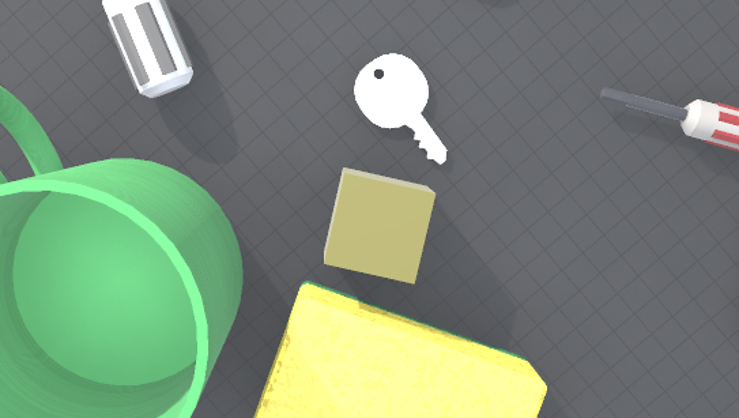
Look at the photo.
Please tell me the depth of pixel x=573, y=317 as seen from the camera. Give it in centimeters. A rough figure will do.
39
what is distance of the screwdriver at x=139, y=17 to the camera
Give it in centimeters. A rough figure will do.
35
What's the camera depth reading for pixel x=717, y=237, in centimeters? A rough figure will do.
39
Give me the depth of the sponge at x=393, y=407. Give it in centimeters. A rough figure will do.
35
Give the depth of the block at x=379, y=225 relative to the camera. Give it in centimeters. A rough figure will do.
35
